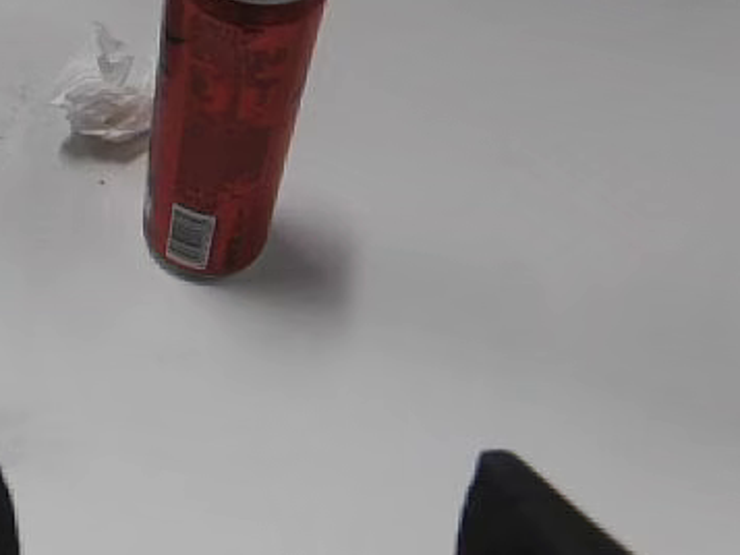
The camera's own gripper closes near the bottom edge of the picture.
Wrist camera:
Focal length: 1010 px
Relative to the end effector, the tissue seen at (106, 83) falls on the left.
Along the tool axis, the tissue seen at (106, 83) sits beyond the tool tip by 0.37 m.
